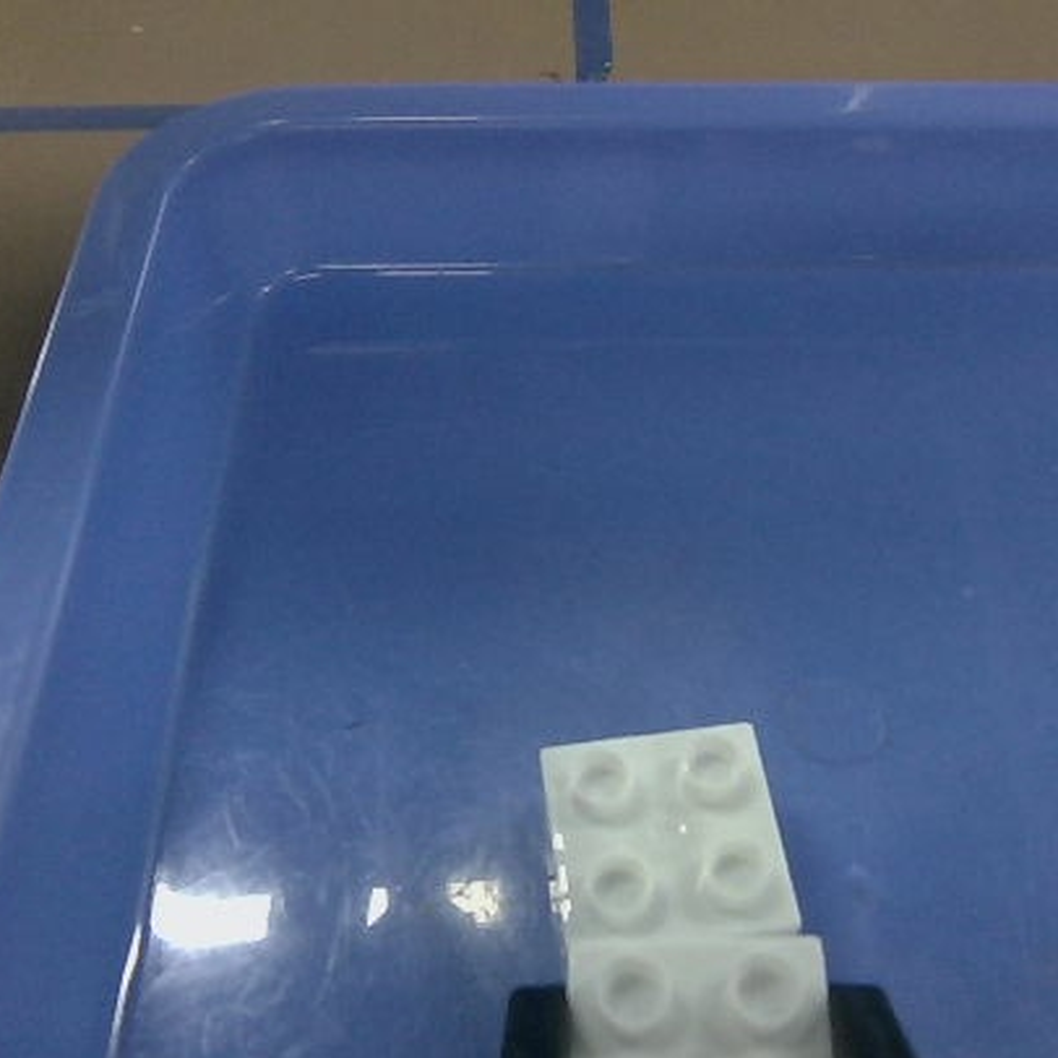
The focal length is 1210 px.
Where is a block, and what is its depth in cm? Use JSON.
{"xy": [663, 819], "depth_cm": 17.1}
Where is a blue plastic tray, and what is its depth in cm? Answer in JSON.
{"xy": [957, 436], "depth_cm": 24.1}
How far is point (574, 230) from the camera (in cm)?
26.2
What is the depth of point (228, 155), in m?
0.25
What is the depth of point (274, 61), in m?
0.31
